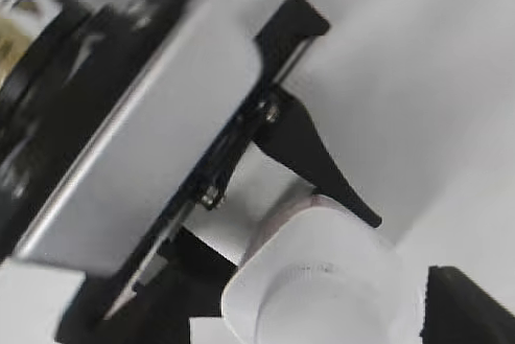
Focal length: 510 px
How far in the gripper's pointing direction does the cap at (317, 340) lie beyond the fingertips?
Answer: 0.4 inches.
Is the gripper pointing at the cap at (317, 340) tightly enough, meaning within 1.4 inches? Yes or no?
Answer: Yes.
